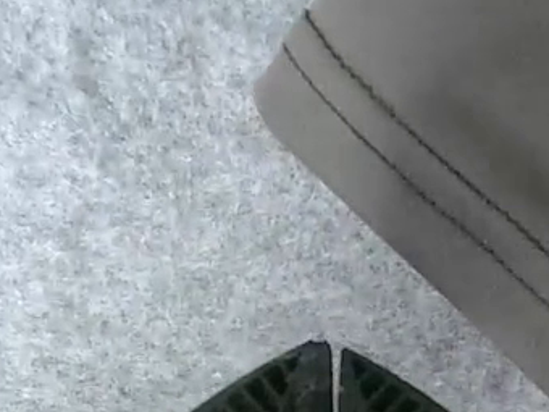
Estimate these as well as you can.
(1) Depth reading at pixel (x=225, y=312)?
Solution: 227 millimeters
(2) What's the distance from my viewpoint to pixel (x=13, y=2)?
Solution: 196 millimeters
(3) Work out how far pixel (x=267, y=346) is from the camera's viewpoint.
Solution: 229 millimeters
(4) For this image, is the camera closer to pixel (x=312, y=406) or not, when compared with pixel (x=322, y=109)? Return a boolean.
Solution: true
